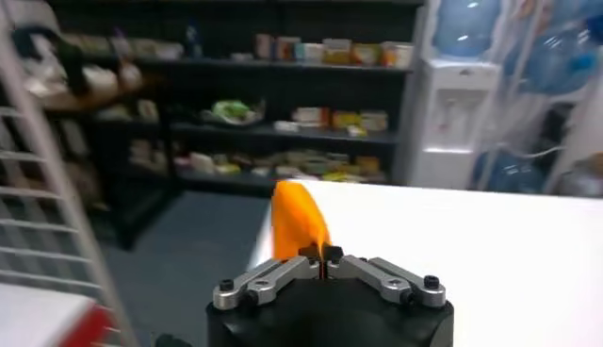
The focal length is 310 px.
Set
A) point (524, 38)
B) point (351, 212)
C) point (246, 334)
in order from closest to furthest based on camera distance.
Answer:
point (246, 334) < point (351, 212) < point (524, 38)

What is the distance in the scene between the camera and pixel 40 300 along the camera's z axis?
0.405 m

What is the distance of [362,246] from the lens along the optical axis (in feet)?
1.623

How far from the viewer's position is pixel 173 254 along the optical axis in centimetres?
155.2

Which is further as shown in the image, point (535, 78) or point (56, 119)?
point (535, 78)

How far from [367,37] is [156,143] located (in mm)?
1543

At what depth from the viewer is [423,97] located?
155.4 cm

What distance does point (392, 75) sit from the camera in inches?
70.52

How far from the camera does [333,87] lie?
6.138 ft

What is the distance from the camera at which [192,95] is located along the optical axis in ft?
6.616

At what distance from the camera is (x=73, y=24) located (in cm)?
192.6

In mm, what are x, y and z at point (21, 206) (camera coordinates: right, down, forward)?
(-1787, 186, 1934)

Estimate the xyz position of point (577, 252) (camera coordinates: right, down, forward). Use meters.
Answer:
(0.430, 0.119, 0.483)

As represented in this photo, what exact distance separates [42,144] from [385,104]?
175.4 centimetres

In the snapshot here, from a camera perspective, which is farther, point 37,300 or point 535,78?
point 535,78

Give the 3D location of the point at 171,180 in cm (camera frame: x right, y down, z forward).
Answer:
(-82.2, 2.6, 191.7)

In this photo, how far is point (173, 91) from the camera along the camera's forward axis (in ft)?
6.618

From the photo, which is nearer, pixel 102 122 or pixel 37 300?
pixel 37 300

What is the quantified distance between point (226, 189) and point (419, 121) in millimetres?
1276

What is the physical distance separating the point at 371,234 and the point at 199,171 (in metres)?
1.727

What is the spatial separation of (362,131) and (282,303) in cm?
164.7

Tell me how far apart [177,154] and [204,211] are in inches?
21.04

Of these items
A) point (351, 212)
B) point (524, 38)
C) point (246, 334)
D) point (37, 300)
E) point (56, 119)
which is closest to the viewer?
point (246, 334)
